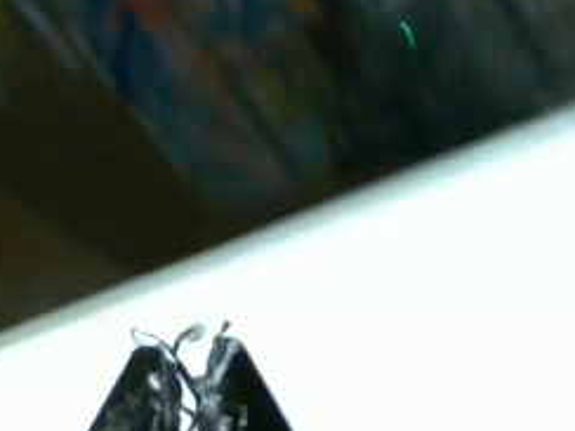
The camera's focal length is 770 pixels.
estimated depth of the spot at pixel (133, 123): 159 cm
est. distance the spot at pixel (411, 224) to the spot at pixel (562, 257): 11 cm
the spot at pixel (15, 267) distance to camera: 120 cm
